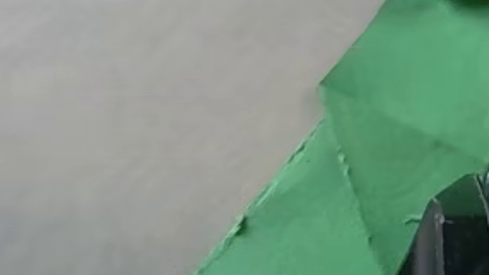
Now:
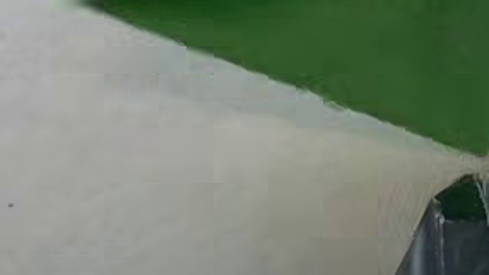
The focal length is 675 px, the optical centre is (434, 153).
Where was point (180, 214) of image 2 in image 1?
out of view
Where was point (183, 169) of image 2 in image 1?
out of view
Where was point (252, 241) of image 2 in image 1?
out of view
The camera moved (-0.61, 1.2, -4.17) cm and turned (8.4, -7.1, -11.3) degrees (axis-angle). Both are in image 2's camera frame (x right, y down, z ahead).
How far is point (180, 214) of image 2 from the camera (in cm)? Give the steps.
In image 1: out of view, so can't triangulate
Depth by eye: about 15.4 cm
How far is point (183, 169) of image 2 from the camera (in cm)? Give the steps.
In image 1: out of view, so can't triangulate
Depth by eye: about 16.0 cm
